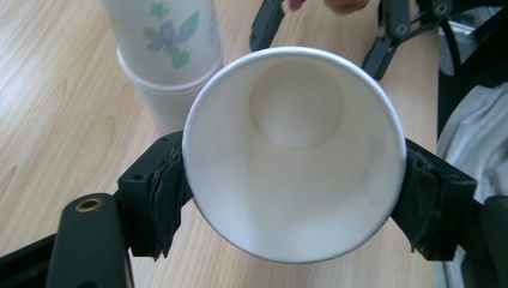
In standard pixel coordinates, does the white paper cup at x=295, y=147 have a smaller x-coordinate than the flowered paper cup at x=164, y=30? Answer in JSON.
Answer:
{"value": "no"}
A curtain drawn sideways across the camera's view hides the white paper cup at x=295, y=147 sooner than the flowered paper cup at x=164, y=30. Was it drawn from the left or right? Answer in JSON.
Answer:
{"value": "right"}
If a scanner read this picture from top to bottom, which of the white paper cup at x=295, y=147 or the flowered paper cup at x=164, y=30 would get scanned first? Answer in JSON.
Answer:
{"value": "the flowered paper cup"}
